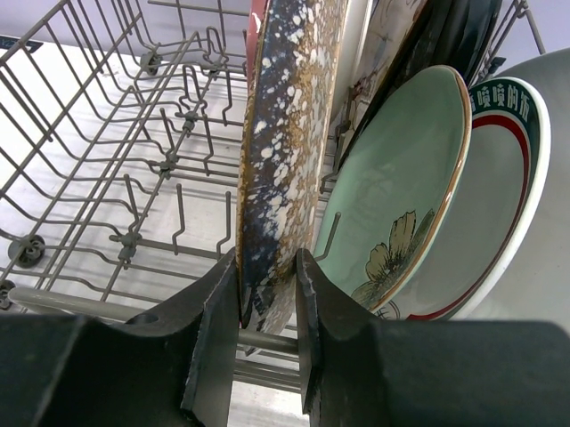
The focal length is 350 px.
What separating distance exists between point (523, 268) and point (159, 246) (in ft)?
1.03

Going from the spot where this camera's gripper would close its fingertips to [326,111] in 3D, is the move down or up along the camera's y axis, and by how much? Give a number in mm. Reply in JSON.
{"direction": "up", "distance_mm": 60}

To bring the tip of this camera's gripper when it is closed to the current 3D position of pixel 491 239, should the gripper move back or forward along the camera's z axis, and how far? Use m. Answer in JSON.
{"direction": "forward", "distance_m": 0.026}

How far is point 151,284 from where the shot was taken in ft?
1.14

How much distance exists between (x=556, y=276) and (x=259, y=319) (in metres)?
0.17

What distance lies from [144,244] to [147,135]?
0.457 feet

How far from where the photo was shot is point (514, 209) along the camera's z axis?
176 millimetres

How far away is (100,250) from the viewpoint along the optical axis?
14.26 inches

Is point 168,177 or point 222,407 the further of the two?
point 168,177

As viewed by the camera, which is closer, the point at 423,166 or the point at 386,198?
the point at 423,166

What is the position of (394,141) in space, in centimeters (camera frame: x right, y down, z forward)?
(8.3, -5.9, 26.7)

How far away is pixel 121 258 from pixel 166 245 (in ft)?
0.15

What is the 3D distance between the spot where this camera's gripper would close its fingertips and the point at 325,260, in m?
0.17

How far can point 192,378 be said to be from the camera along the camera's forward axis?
0.207ft

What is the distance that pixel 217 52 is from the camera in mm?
525

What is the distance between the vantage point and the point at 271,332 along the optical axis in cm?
15.3

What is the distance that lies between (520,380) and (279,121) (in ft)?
0.31

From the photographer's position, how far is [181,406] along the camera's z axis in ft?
0.21

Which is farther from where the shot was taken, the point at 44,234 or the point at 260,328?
the point at 44,234

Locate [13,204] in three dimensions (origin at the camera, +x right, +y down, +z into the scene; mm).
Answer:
(-273, -15, 347)

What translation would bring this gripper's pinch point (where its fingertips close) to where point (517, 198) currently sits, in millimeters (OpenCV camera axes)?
(127, -27, 29)

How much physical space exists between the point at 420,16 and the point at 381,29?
0.475 feet

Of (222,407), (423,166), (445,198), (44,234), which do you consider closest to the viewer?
(222,407)

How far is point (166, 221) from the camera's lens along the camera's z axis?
0.39 m

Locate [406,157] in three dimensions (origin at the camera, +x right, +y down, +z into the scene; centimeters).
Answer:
(8.5, -4.3, 24.3)

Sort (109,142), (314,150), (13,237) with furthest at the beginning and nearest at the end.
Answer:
(109,142)
(13,237)
(314,150)

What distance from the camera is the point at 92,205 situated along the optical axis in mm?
386
